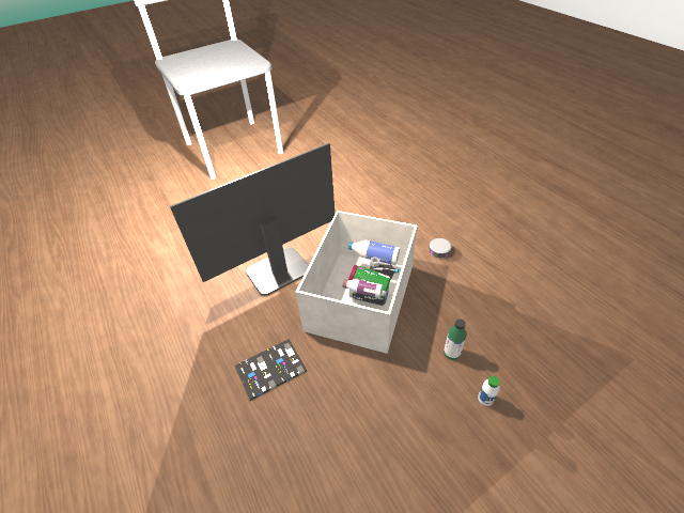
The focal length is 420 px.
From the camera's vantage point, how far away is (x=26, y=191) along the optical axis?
2097mm

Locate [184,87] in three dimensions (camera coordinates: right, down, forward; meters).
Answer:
(-0.666, -0.716, 1.785)

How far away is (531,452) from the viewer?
1166mm

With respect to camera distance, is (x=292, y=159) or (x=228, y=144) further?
(x=228, y=144)

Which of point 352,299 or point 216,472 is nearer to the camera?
point 216,472

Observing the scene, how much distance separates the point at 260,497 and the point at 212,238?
2.527ft

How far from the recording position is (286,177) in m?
1.402

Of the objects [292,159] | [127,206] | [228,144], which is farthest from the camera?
[228,144]

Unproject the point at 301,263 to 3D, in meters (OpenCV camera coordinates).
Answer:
(-0.159, 0.028, 1.675)

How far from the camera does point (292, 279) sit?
1620mm

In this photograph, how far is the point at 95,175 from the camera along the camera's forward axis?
2167 mm

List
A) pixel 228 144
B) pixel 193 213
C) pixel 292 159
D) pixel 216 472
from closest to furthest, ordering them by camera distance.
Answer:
pixel 216 472 < pixel 193 213 < pixel 292 159 < pixel 228 144

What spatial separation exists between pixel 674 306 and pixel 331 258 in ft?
4.000

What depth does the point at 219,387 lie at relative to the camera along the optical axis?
1338mm

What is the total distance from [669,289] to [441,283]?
31.92 inches

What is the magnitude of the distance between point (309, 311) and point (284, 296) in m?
0.241

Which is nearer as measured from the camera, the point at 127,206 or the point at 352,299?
the point at 352,299

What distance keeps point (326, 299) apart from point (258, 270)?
0.473 m

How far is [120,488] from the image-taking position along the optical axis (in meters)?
1.146

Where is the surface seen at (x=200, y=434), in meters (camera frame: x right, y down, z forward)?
(-0.415, 0.522, 1.238)

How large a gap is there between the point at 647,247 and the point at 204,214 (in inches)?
65.88

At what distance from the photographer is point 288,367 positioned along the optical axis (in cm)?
136.6

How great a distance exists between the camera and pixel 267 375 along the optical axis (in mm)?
1348
